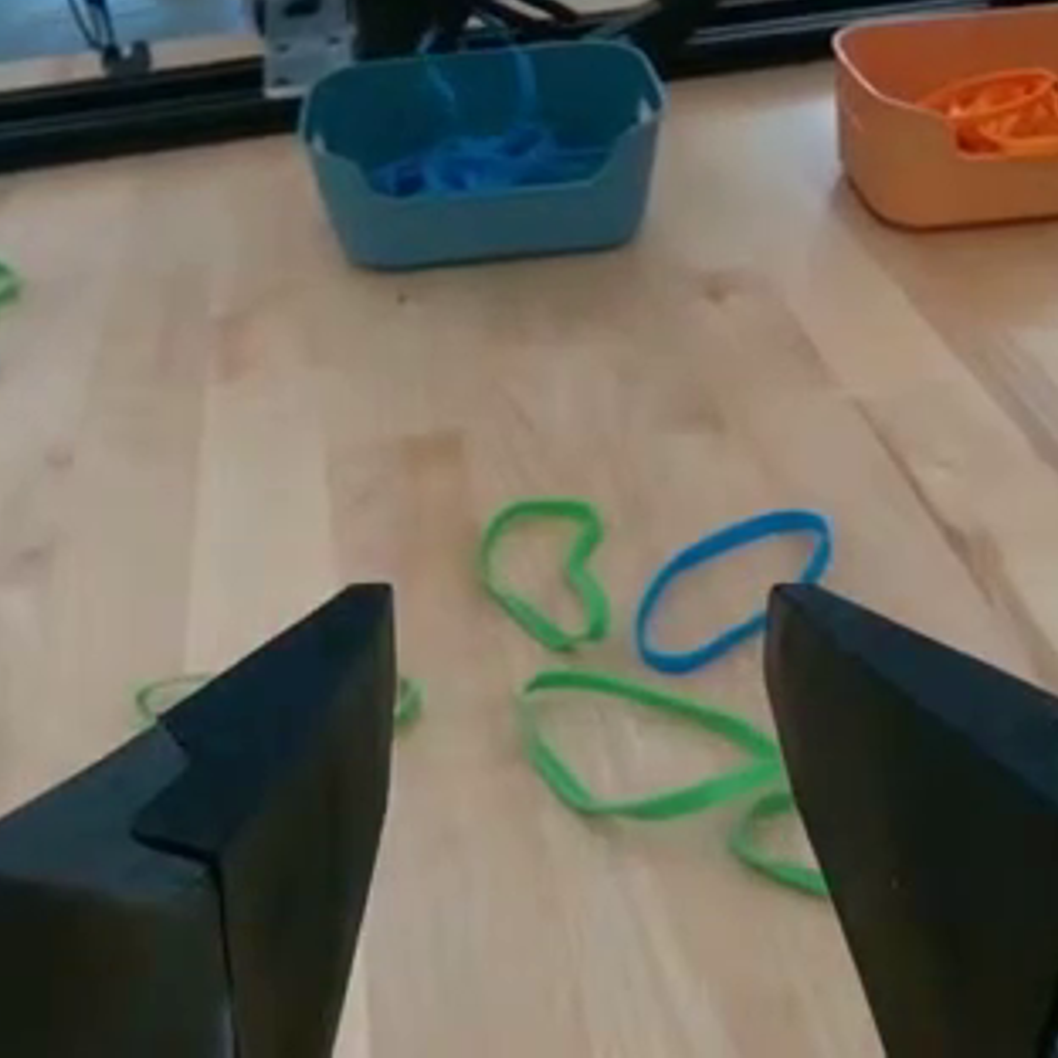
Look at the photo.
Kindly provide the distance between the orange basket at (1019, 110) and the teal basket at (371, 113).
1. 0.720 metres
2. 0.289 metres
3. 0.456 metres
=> 2
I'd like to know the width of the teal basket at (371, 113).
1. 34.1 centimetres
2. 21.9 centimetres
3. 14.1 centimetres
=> 3
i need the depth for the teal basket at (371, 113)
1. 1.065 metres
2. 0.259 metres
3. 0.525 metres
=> 3
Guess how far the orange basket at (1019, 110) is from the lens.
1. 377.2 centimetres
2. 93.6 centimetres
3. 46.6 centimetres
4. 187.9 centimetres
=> 3
